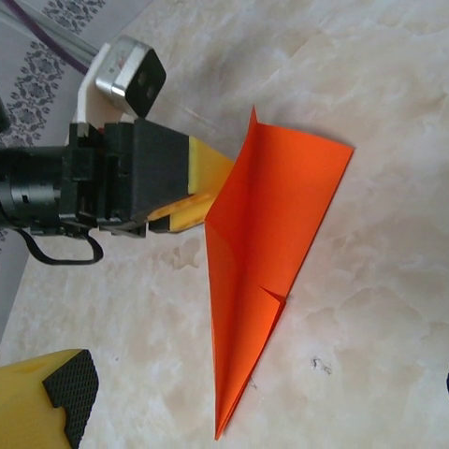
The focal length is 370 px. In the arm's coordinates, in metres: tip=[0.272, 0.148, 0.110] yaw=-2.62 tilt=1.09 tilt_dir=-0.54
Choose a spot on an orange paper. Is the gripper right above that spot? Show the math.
Orange paper: pixel (264, 219)
Where the gripper would land: (428, 379)
Error right in the picture ≈ -0.090 m
Error up in the picture ≈ 0.106 m
Picture right, in the arm's axes = (cos(yaw), sin(yaw)) = (cos(-2.62), sin(-2.62)) = (-0.867, -0.498)
Picture up, in the arm's axes = (-sin(yaw), cos(yaw)) = (0.498, -0.867)
Move = error right × picture right + error up × picture up = -0.090 × (-0.867, -0.498) + 0.106 × (0.498, -0.867) = (0.131, -0.047) m
New position = tip + move = (0.272, 0.148) + (0.131, -0.047) = (0.403, 0.101) m
Length of the move = √(0.131² + (-0.047)²) = 0.139 m
Lined up (within 0.02 m)? 0.139 ≥ 0.02, so no
